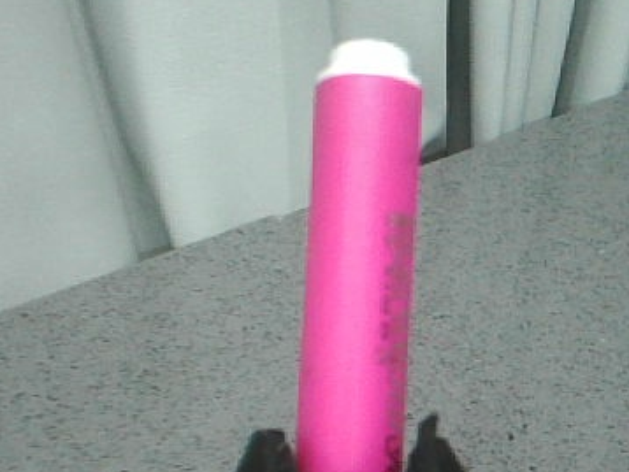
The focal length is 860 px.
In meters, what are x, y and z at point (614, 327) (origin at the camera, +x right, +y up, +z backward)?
(0.160, -0.049, -0.456)

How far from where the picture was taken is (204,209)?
1.681ft

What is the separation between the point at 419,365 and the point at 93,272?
7.58 inches

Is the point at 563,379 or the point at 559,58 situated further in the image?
the point at 559,58

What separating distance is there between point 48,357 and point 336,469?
0.372 meters

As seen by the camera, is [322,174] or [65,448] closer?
[322,174]

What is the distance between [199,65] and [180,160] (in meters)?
0.057

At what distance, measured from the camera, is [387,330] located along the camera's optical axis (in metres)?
0.101

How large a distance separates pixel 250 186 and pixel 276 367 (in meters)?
0.127

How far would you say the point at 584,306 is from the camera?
47.0 cm

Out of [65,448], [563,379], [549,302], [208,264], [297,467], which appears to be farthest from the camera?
[208,264]

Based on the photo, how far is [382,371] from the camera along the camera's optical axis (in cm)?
10.0

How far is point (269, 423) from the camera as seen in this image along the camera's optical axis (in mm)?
406

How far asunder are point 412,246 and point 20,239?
0.386m

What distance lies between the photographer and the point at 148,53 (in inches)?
17.47

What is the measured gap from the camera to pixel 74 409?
1.361ft

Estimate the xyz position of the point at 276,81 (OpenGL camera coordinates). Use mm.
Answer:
(-21, 85, -477)

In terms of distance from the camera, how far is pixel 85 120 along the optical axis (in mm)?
451

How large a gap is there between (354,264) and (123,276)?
0.410 metres

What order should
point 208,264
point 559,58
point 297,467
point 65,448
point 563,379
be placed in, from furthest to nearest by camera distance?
point 559,58 → point 208,264 → point 563,379 → point 65,448 → point 297,467

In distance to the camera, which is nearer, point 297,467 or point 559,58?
point 297,467

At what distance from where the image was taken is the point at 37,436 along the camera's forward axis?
402 mm

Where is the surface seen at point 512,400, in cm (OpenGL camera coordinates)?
(9.6, -8.0, -41.6)
